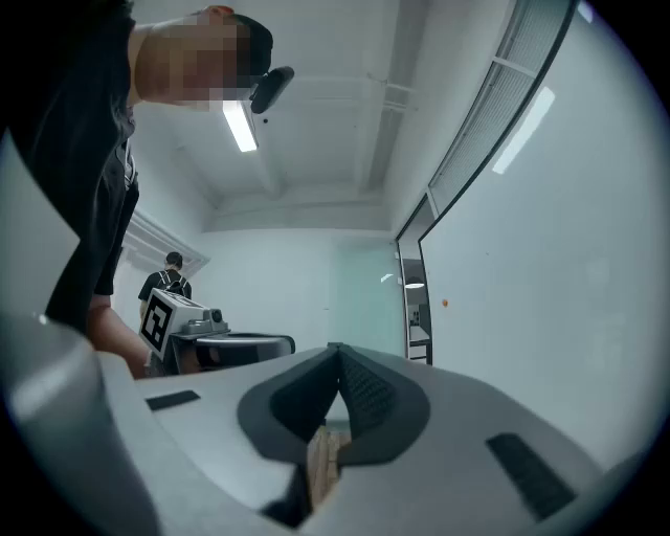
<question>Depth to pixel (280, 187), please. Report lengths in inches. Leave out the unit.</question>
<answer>98.8</answer>
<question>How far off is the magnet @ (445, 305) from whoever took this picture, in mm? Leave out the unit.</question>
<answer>624</answer>
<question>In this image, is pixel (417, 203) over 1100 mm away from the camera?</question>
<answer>Yes.</answer>
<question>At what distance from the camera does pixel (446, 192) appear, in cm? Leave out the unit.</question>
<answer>101.3</answer>
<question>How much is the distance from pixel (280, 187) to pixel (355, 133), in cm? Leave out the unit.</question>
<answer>152.1</answer>
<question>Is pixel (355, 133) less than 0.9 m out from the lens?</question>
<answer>No.</answer>
